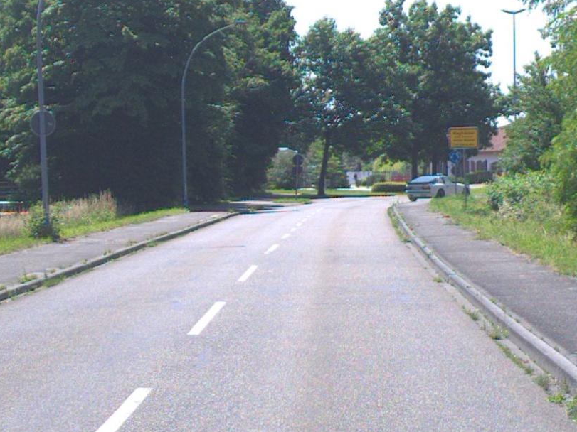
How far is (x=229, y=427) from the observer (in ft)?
48.2

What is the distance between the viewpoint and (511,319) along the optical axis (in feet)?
83.5

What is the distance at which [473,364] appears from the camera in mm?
19612

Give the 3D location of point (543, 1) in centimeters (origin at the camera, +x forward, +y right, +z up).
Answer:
(4510, 473, 397)

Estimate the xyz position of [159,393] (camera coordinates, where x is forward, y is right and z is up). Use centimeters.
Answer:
(1695, -90, -123)

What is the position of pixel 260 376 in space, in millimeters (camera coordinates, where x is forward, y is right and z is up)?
(18418, -214, -1209)

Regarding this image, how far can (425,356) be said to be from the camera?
20.6 meters

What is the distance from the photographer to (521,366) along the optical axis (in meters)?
19.3

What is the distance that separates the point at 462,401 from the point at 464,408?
0.61 metres

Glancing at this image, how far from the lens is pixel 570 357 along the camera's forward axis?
19014 millimetres

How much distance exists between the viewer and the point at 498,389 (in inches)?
686

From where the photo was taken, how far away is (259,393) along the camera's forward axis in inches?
673

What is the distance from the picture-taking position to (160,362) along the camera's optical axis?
1976 cm

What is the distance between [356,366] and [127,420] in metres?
4.47
